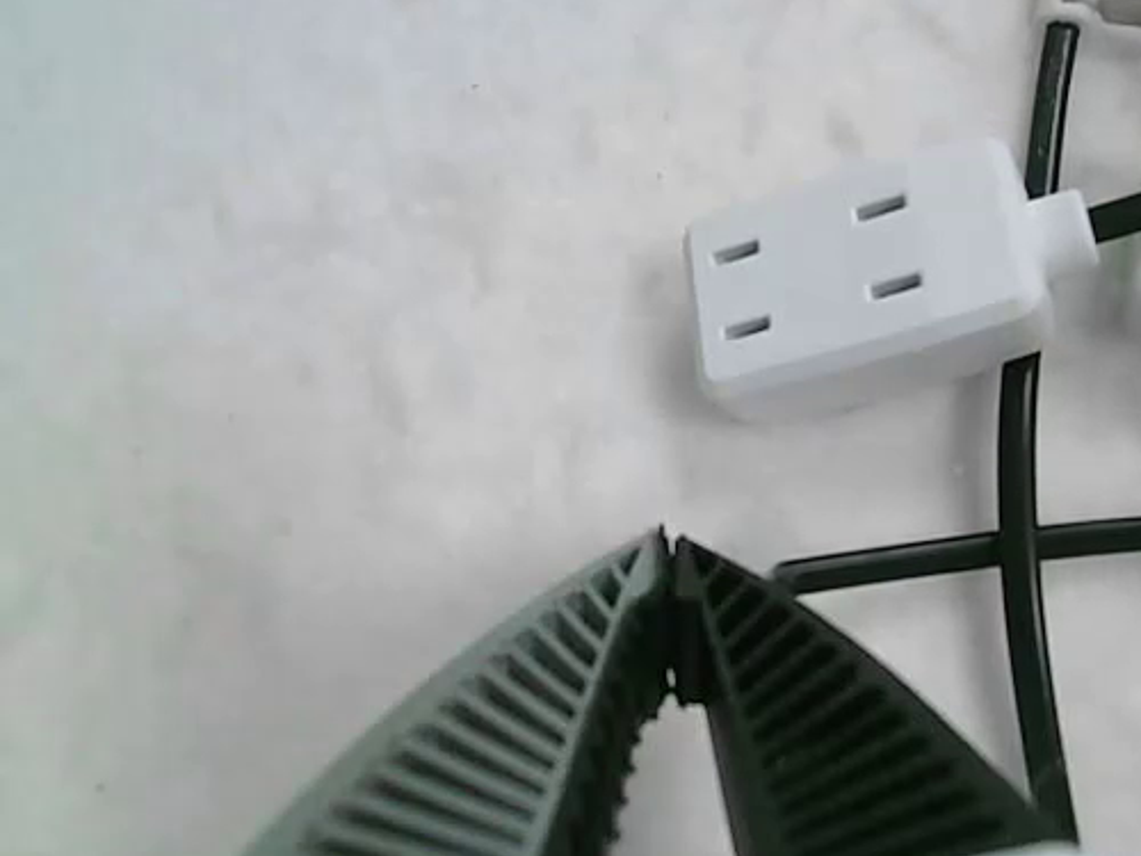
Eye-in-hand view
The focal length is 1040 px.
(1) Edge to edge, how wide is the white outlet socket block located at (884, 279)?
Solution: 3.1cm.
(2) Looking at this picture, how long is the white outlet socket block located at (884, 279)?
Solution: 5.2cm.
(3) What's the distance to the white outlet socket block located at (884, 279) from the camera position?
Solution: 13.5cm.
